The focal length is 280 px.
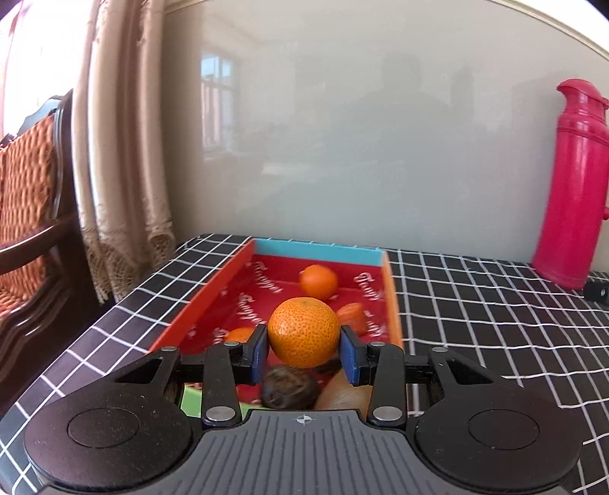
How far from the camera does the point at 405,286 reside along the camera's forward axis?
376 mm

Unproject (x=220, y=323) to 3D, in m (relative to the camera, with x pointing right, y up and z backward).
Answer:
(-0.086, -0.062, -0.282)

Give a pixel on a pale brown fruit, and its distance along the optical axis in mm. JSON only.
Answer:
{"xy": [345, 394], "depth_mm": 152}

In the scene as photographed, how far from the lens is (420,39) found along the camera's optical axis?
0.36 meters

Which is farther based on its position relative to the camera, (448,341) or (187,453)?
(448,341)

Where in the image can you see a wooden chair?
(34, 213)

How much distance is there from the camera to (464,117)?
1.324 feet

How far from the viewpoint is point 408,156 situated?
1.512 feet

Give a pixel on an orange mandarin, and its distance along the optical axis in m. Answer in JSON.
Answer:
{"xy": [303, 330], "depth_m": 0.126}

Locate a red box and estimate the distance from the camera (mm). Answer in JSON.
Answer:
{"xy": [198, 305], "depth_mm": 236}

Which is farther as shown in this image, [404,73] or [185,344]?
[404,73]

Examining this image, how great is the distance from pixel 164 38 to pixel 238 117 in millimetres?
303

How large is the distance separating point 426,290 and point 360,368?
30.7 cm

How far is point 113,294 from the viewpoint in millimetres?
519

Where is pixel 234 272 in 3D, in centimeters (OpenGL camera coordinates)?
(-7.8, -1.1, -31.1)

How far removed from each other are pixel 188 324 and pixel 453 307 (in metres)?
0.31

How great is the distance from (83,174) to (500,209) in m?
0.82

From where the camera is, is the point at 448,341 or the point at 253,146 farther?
the point at 253,146

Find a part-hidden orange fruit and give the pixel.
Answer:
[239,335]

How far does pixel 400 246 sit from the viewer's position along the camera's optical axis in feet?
1.74

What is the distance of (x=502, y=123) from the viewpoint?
385 mm

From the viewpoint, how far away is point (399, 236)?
0.52 metres

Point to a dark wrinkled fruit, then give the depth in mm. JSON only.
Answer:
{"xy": [291, 387], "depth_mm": 185}
